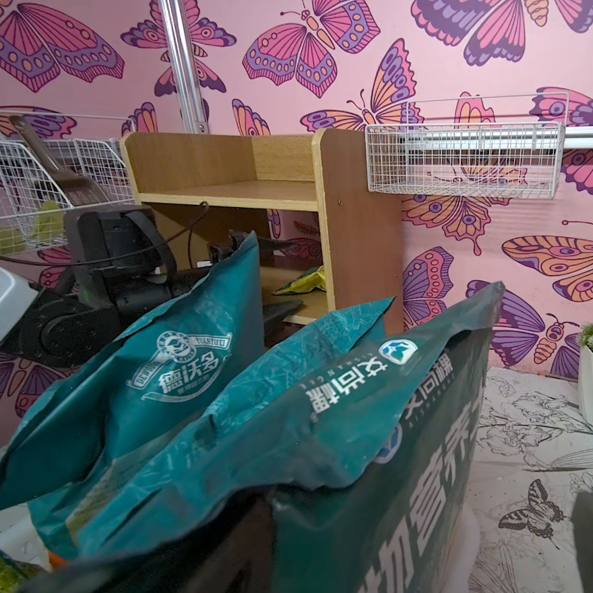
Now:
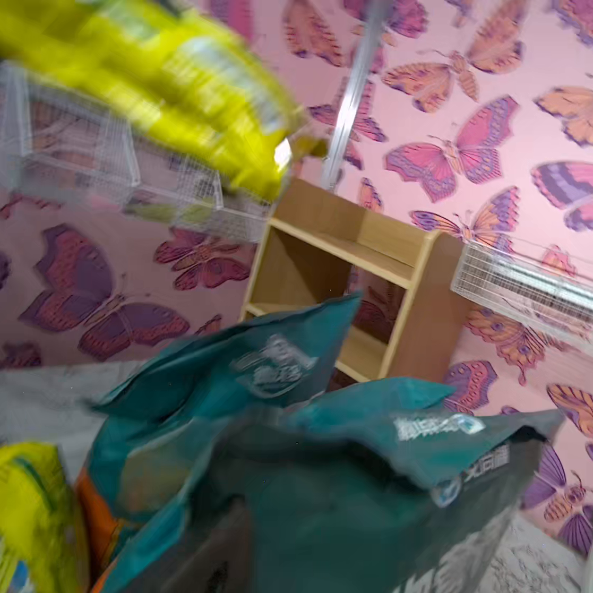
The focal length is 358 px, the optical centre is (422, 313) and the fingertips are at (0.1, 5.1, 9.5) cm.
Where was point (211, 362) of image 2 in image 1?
[104, 393]
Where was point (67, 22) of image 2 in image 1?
out of view
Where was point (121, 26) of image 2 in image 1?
out of view
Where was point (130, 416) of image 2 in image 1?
[38, 493]
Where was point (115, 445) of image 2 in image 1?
[48, 520]
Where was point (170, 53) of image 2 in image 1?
out of view
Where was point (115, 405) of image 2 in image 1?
[1, 495]
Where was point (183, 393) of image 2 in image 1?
[95, 437]
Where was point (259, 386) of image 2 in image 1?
[173, 393]
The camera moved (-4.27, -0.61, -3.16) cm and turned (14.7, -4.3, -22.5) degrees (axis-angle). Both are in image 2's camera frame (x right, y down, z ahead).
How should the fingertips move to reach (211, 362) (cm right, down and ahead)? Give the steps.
Match in image 1: (104, 393)
Lens distortion: small
Without the rotation = (104, 393) rotated by (-14.7, 4.3, 22.5) degrees = (113, 360)
Shift in x = 113 - 211 = -98 px
Pixels from centre = 113 - 422 = -309 px
Depth = (focal length * move right - pixels from centre * move ahead) / shift = (358 * (-4.27) - (-309) * (-3.16)) / (-98) = (-1528.66 - 976.44) / (-98) = -2505.1 / (-98) = 25.6 cm
Right of the camera: about -15.1 cm
Down from the camera: about 3.3 cm
From the fingertips = (right, down, depth) - fingertips = (-15.1, 3.3, 25.6) - (0.1, 5.1, 9.5) = (-15.2, -1.8, 16.1) cm
Would closing now pinch that exact spot? no
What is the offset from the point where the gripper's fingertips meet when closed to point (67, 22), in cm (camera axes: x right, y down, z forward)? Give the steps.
Match in image 1: out of view, so can't triangulate
Estimated depth: about 11.1 cm
Right of the camera: about -11.0 cm
Down from the camera: about -8.4 cm
From the fingertips = (right, down, depth) - fingertips = (-11.0, -8.4, 11.1) - (0.1, 5.1, 9.5) = (-11.1, -13.5, 1.6) cm
Would closing now pinch that exact spot? no
